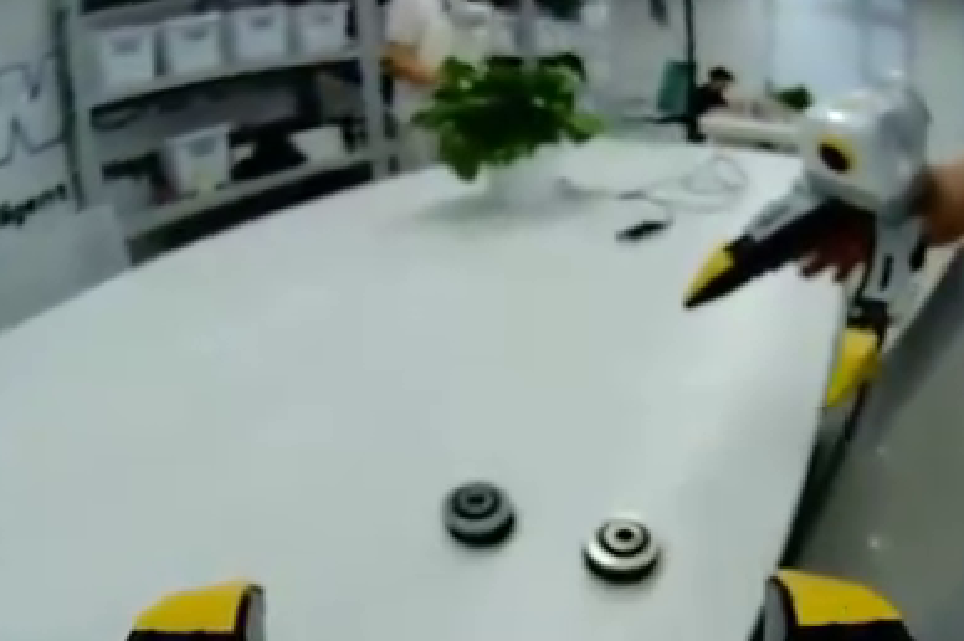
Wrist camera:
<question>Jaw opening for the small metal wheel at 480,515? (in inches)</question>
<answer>1.6 inches</answer>
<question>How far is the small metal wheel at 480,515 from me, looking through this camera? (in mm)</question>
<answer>297 millimeters</answer>
